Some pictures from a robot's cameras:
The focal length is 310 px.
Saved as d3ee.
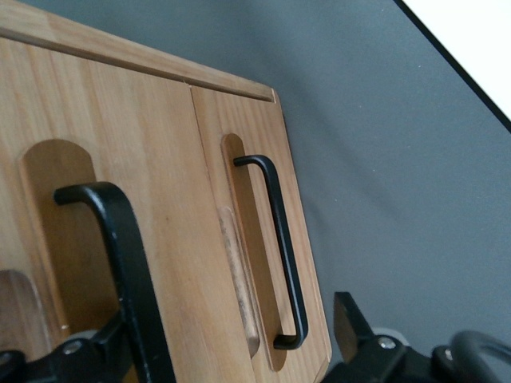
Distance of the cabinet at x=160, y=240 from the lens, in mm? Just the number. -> 177
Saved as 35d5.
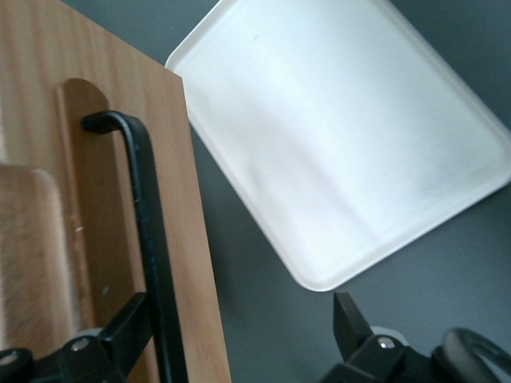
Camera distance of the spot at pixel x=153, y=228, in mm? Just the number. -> 139
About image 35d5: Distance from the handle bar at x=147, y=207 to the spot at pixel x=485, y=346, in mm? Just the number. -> 145
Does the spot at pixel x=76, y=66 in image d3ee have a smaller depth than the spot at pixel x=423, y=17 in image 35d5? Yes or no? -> Yes
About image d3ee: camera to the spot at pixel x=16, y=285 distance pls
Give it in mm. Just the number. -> 113
